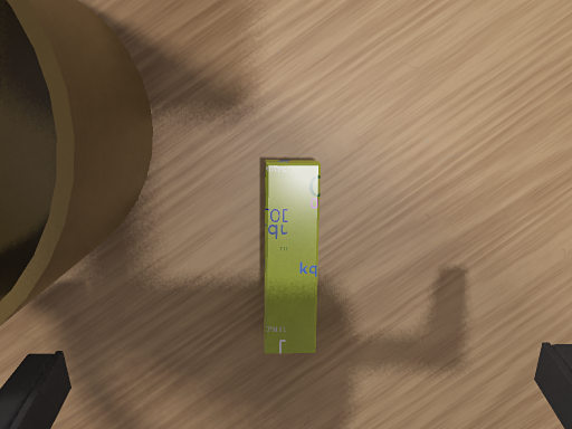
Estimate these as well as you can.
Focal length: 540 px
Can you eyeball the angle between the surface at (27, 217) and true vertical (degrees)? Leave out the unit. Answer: 90
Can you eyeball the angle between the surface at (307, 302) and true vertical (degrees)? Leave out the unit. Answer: 90
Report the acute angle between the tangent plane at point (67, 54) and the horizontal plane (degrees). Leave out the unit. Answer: 90
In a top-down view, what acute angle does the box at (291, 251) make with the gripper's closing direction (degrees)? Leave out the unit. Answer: 88
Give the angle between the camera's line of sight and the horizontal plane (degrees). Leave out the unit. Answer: 79
